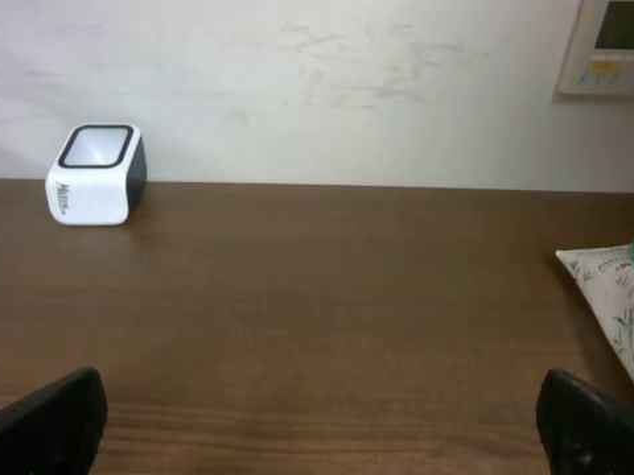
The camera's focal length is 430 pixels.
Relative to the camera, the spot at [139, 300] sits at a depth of 386mm.
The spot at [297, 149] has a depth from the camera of 600mm.
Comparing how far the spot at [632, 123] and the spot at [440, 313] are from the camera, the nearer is the spot at [440, 313].
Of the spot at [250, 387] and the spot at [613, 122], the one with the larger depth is the spot at [613, 122].
